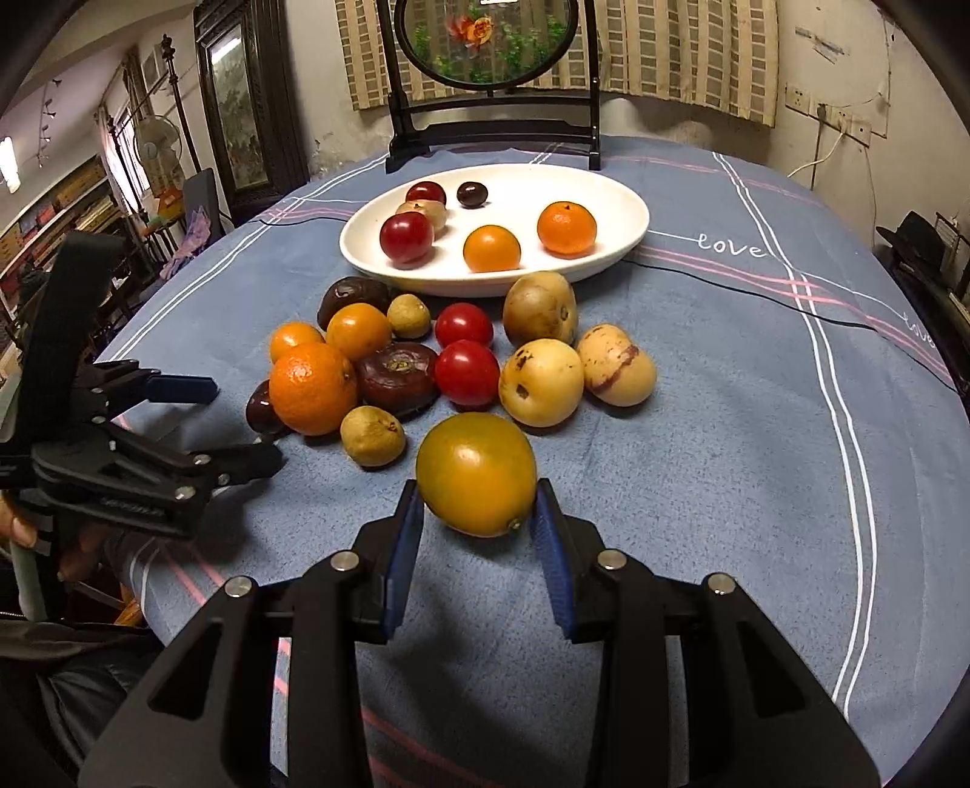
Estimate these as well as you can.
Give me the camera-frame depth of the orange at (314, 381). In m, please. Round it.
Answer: 0.15 m or so.
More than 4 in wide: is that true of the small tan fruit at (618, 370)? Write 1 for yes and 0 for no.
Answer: 0
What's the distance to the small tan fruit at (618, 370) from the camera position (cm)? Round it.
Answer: That's 15 cm.
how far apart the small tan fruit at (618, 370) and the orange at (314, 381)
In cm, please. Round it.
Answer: I'd say 13 cm.
